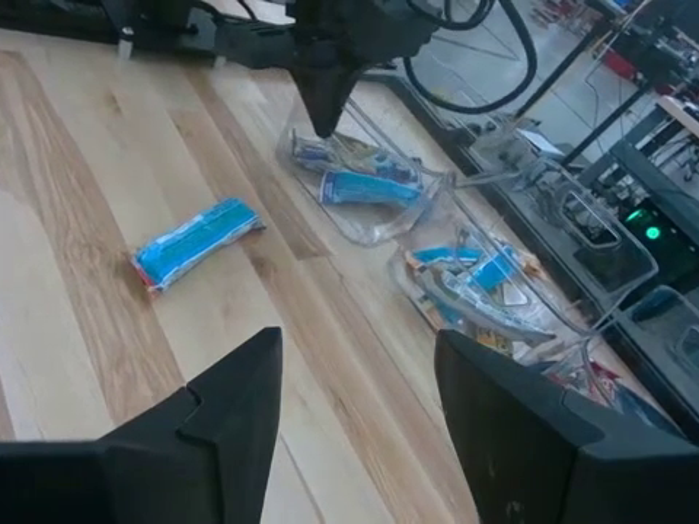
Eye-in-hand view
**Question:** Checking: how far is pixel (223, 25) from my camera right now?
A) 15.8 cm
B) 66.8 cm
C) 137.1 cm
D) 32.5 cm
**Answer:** D

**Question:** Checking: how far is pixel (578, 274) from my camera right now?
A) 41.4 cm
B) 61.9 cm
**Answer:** B

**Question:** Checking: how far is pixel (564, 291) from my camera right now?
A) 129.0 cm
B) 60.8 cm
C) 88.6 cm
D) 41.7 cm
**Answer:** B

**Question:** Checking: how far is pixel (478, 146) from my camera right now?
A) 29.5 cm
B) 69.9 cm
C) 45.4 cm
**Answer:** B

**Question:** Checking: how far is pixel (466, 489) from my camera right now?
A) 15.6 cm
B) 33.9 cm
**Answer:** B

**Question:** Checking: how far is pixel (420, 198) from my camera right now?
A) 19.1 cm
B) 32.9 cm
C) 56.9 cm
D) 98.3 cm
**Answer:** C

